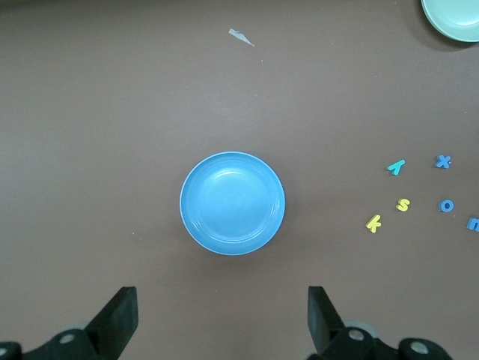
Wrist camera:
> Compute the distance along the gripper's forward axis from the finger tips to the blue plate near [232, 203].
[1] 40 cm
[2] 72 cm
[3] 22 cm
1
